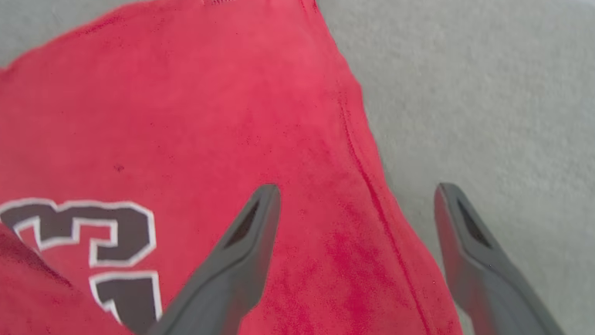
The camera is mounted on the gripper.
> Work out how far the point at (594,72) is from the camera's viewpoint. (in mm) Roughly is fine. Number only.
252
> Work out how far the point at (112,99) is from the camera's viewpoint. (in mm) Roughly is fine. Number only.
264
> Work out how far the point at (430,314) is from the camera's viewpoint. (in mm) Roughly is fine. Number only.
200
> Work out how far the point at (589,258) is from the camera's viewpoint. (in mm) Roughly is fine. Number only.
210
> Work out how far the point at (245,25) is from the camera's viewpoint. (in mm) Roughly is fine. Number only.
281
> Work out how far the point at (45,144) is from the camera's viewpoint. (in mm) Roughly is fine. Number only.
252
